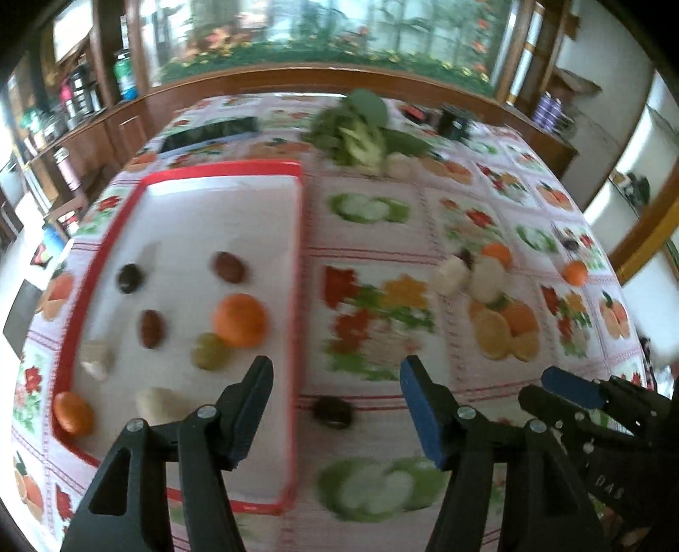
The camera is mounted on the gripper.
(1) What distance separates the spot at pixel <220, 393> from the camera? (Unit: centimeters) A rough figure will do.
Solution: Depth: 15 centimeters.
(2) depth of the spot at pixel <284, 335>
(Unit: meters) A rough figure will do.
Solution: It's 0.18 meters away.
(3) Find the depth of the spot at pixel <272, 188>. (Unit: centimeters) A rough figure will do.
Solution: Approximately 26 centimeters.
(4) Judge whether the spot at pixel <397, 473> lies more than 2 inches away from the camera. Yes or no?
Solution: Yes
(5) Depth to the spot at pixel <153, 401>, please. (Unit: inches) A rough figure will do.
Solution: About 5 inches.
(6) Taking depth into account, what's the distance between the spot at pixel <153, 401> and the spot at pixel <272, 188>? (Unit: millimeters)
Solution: approx 231 millimeters
